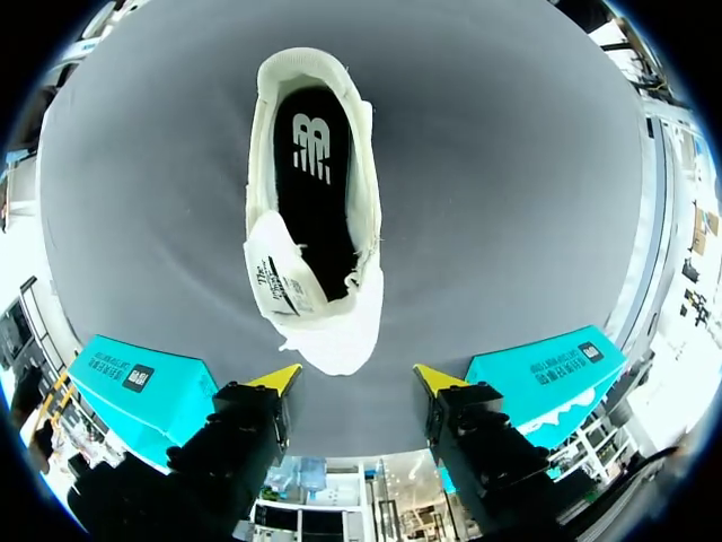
Can you tell me which is farther away, the point at (402,280) or the dark insole seen at (314,169)?
(A) the dark insole seen at (314,169)
(B) the point at (402,280)
B
what is distance of the point at (443,171) to the camera
(A) 11.4 centimetres
(B) 21.0 centimetres
B
Please report the distance between the lens and the point at (371,189).
(A) 13.1 centimetres
(B) 9.0 centimetres
(C) 18.9 centimetres
(D) 27.3 centimetres
A
What's the range from the camera to the point at (406,248)?
(A) 24.2 centimetres
(B) 55.4 centimetres
(C) 16.0 centimetres
(D) 36.6 centimetres
A
From the camera, how far is the point at (460,131)?
(A) 19.3 centimetres
(B) 27.3 centimetres
A
So is the point at (230,347) further from the camera than 12 centimetres, would you say?
(A) Yes
(B) No
A
